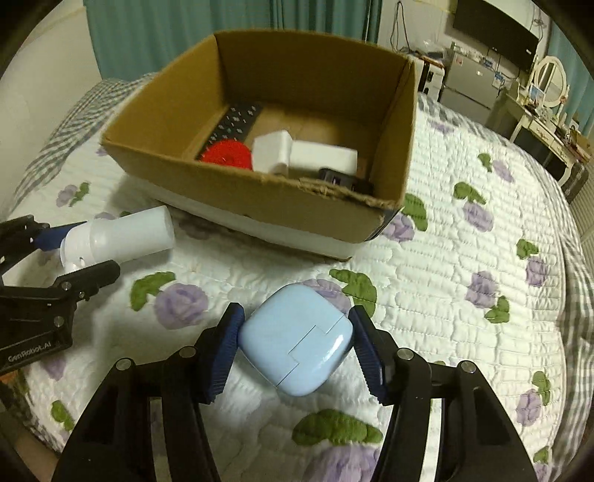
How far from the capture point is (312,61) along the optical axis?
7.20 inches

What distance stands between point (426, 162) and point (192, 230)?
10.45 inches

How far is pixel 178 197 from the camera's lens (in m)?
0.154

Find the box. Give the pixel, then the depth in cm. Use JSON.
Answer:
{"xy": [260, 211], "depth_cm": 13.1}

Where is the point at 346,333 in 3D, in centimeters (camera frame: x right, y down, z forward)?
(2.3, 3.9, 9.9)

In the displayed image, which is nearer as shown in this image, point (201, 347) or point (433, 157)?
point (201, 347)

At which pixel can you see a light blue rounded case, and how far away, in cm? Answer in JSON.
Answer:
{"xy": [297, 345], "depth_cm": 9.4}

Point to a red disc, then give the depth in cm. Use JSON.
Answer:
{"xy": [227, 154], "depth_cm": 14.0}

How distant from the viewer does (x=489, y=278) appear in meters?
0.170

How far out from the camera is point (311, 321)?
10.2 centimetres

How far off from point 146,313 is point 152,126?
6.71 inches

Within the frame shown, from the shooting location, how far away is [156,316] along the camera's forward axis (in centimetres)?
14.7

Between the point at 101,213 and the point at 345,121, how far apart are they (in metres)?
0.310

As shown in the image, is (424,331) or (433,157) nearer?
(424,331)

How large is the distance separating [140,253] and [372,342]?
155 millimetres

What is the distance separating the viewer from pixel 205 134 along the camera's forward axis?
23.6cm

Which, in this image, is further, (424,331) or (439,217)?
(439,217)

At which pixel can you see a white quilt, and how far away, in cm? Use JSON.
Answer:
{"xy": [464, 260], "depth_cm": 17.9}

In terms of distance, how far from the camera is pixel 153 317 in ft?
0.476

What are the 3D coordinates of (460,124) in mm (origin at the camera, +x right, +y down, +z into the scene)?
(284, -217, 277)

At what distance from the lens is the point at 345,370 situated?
0.427 ft
